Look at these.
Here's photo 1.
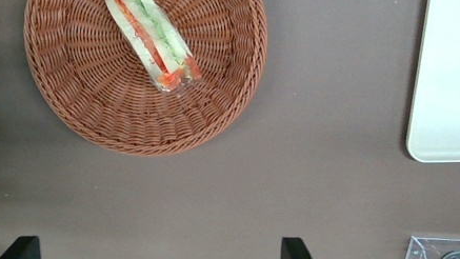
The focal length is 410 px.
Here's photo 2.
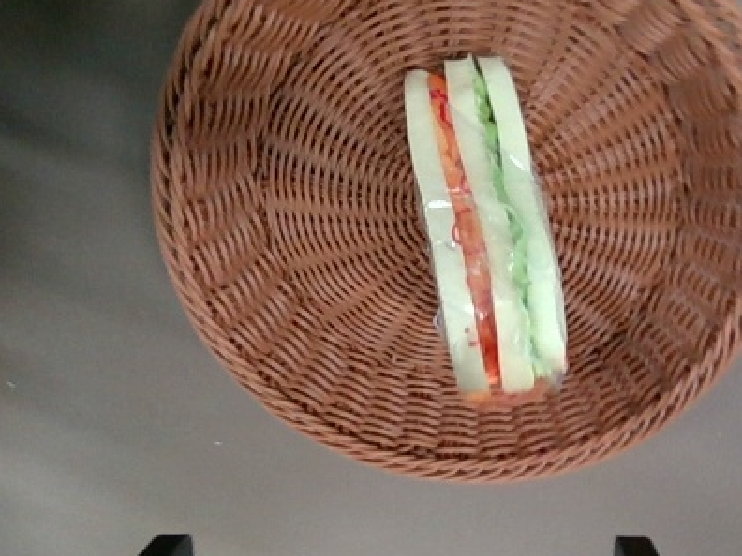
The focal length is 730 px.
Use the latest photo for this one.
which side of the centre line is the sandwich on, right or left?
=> right
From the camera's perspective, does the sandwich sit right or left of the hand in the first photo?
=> left
